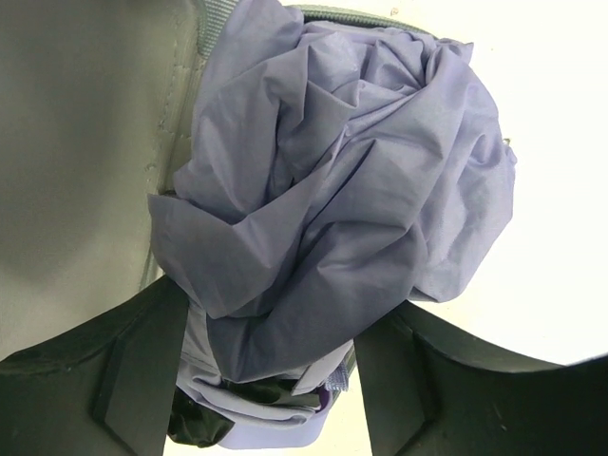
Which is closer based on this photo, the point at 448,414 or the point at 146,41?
the point at 448,414

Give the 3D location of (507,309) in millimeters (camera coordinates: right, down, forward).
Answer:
(102, 41, 213)

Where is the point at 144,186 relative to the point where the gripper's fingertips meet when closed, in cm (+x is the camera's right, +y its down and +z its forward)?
(-4.8, -3.4, 0.7)

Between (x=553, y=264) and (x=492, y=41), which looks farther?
(x=553, y=264)

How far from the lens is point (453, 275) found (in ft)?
0.40

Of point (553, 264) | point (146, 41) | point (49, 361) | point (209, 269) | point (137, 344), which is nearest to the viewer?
point (49, 361)

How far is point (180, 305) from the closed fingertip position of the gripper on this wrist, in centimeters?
3.5

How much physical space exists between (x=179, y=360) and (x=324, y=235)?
0.201 feet

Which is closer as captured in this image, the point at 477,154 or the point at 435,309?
the point at 477,154

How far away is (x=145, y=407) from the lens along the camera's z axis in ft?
0.30

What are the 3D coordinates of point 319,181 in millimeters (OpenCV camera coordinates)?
(4, -11, 101)

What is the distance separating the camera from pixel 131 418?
0.272ft

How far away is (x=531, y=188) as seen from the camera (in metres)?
0.18

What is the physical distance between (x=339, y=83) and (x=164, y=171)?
0.262 ft

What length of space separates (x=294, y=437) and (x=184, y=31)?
0.475ft

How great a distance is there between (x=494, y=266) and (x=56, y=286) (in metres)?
0.19

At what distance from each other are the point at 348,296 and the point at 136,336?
0.05m

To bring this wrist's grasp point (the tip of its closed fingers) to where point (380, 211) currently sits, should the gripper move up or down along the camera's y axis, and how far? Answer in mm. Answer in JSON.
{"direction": "up", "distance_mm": 22}

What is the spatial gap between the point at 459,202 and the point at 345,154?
0.04 metres

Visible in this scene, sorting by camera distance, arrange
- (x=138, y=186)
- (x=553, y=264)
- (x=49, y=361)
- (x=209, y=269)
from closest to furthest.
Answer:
1. (x=49, y=361)
2. (x=209, y=269)
3. (x=138, y=186)
4. (x=553, y=264)

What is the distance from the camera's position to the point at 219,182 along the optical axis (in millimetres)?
104

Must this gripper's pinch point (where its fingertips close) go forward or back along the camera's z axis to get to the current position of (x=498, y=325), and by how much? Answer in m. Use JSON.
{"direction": "forward", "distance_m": 0.069}

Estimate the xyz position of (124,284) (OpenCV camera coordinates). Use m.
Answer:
(-0.079, 0.025, 0.176)

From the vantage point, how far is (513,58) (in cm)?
15.1

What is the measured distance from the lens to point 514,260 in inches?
7.78

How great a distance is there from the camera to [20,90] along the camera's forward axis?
12.5cm

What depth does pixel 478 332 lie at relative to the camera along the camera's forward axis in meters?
0.22
